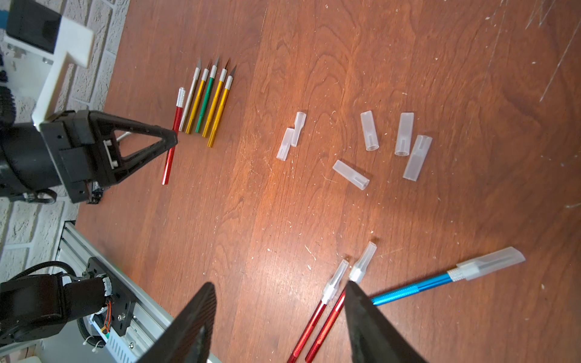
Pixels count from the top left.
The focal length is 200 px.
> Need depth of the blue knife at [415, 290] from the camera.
7.3 in
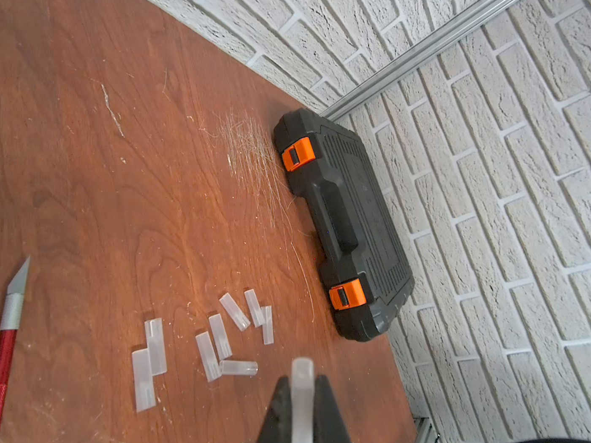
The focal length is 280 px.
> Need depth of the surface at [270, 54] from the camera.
22.5 in
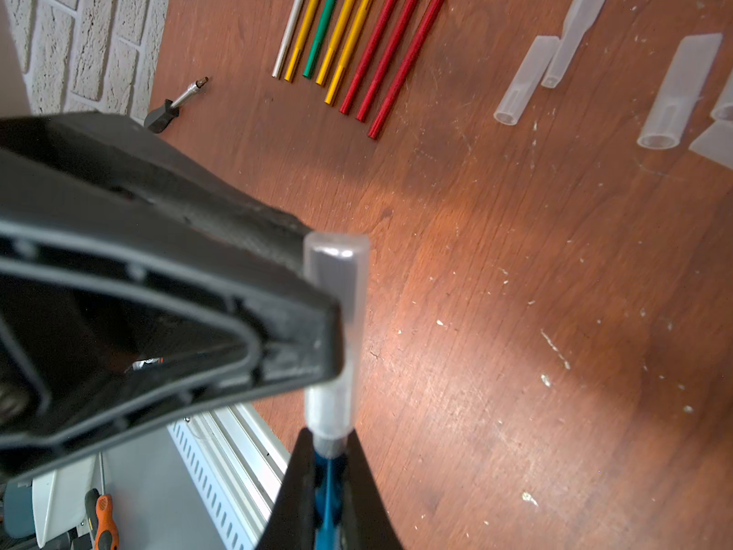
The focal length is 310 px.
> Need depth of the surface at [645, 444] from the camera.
5.7 in
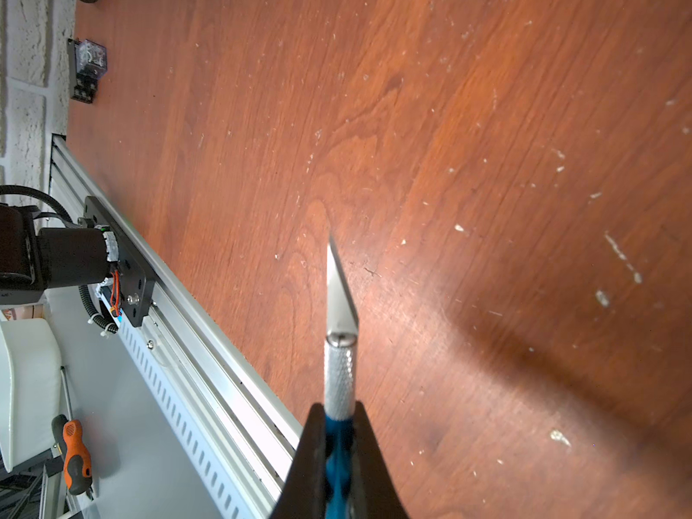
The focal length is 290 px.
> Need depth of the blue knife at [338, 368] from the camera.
2.8 in
